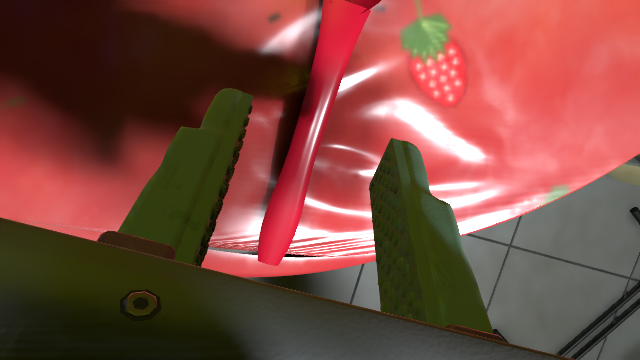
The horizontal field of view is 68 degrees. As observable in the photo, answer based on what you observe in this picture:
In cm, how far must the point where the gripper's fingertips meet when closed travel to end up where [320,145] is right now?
6.8

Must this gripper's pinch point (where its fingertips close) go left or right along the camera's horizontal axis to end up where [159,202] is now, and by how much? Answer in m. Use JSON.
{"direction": "left", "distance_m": 0.029}

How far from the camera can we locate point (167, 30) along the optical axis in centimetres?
20.8

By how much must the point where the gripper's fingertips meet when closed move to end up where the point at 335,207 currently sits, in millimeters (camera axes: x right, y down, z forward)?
(9, 25, 73)

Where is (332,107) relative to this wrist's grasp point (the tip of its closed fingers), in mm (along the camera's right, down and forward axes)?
(8, -22, 68)

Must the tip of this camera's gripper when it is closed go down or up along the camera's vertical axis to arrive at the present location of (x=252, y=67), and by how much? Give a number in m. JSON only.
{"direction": "up", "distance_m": 0.039}

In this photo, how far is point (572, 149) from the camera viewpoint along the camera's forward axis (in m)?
0.235

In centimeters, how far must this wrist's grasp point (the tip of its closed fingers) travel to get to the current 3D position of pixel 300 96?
6.9

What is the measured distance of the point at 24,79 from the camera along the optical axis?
0.205 m

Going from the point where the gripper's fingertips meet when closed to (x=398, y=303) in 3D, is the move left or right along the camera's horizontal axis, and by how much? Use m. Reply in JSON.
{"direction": "right", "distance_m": 0.019}

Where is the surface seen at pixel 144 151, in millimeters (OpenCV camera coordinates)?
(-79, -13, 215)

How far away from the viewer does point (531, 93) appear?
0.228 m

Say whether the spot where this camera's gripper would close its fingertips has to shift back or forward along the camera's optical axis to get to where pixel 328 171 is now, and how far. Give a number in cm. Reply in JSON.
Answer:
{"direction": "forward", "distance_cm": 7.2}

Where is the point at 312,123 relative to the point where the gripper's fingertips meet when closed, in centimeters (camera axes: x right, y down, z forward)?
(-0.1, -1.2, 5.2)

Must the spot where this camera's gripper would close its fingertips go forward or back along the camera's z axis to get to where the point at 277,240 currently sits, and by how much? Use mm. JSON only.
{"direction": "forward", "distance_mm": 70}

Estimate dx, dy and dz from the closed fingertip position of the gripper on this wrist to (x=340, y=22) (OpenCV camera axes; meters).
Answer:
(0.010, -0.053, 0.045)

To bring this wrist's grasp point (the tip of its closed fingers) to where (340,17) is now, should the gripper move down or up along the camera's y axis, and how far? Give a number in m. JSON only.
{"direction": "up", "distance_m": 0.056}

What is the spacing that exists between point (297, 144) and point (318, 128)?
12 mm

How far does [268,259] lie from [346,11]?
0.382 feet
